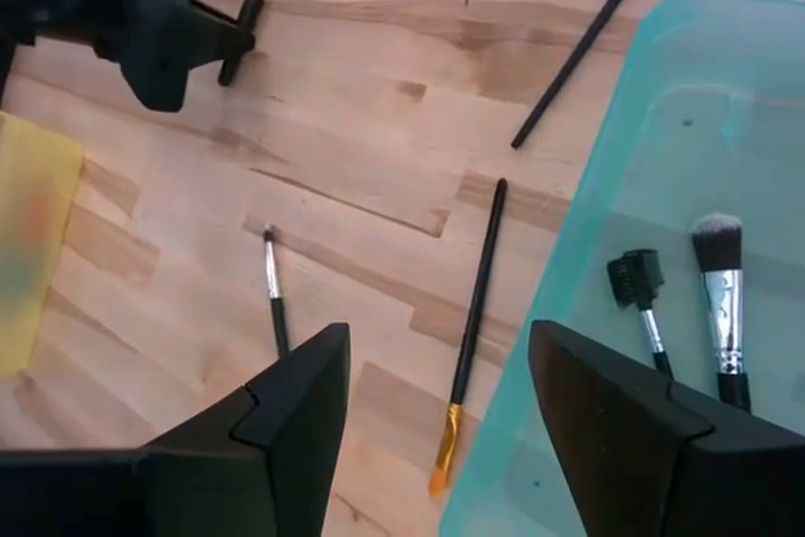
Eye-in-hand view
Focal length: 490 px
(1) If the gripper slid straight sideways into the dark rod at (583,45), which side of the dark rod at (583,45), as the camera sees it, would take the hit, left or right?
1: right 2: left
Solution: 2
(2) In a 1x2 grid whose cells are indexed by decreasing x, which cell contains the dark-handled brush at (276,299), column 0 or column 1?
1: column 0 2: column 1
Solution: 2
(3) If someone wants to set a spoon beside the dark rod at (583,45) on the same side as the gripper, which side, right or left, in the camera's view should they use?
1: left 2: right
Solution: 1
